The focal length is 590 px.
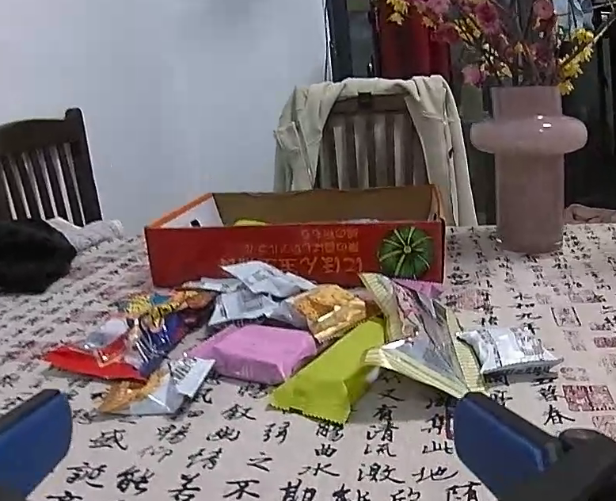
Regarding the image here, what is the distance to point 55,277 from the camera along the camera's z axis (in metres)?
0.72

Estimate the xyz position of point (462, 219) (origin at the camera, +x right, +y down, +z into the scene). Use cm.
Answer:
(41.4, -8.1, 154.0)

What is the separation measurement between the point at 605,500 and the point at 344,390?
0.30 meters

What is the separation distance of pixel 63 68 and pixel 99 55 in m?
0.20

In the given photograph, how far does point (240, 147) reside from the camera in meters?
2.16

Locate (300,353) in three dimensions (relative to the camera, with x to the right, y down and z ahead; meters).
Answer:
(-0.005, 0.075, 0.427)

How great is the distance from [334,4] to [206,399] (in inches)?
77.44

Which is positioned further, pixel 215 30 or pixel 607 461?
pixel 215 30

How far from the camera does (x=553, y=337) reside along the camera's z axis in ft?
1.50

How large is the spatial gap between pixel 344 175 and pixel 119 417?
1.29m

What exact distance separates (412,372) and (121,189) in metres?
1.53

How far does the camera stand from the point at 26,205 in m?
1.23

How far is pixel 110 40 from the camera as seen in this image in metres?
1.65

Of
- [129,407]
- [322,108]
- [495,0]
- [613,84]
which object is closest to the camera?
[129,407]

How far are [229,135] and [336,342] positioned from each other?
1790 mm

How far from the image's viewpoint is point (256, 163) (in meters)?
2.17

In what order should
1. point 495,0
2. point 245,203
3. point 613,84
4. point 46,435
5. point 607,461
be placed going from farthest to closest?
point 613,84
point 245,203
point 495,0
point 46,435
point 607,461

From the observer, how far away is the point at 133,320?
0.46 m

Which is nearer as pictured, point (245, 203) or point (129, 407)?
point (129, 407)

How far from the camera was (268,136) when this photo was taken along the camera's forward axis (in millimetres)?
2151

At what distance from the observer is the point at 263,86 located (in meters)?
2.11

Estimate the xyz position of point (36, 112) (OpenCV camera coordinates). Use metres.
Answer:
(-0.665, -0.345, 1.318)

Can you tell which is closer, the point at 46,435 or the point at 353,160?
the point at 46,435
